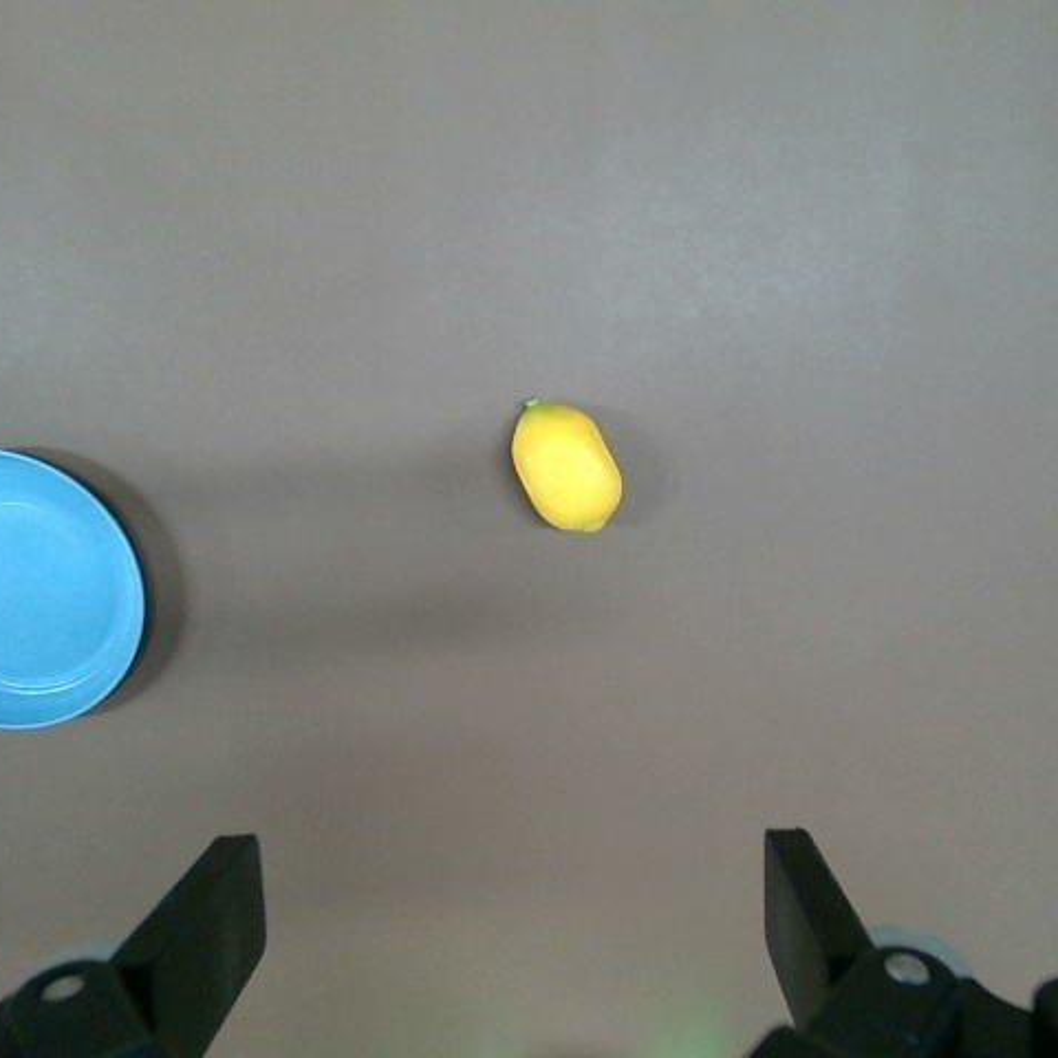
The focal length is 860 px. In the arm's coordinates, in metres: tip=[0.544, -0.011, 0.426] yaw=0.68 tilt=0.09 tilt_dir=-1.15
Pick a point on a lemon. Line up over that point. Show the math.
Lemon: at (569, 472)
Where the gripper would land: (562, 504)
Error right in the image ≈ 0.005 m
Error up in the image ≈ 0.020 m
Image right, in the arm's axes = (cos(yaw), sin(yaw)) = (cos(0.68), sin(0.68)) = (0.778, 0.629)
Image up, in the arm's axes = (-sin(yaw), cos(yaw)) = (-0.629, 0.778)
Move = error right × image right + error up × image up = 0.005 × (0.778, 0.629) + 0.020 × (-0.629, 0.778) = (-0.009, 0.019) m
Target = tip + move = (0.544, -0.011) + (-0.009, 0.019) = (0.535, 0.008) m
Length of the move = √((-0.009)² + 0.019²) = 0.021 m
Already lined up (within 0.02 m)? 0.021 ≥ 0.02, so no
